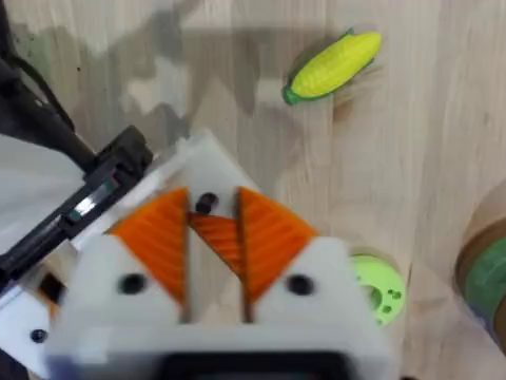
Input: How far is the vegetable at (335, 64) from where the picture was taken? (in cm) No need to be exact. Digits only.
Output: 32
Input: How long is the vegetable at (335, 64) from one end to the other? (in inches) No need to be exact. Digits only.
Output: 4
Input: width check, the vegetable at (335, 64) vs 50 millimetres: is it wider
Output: Nope
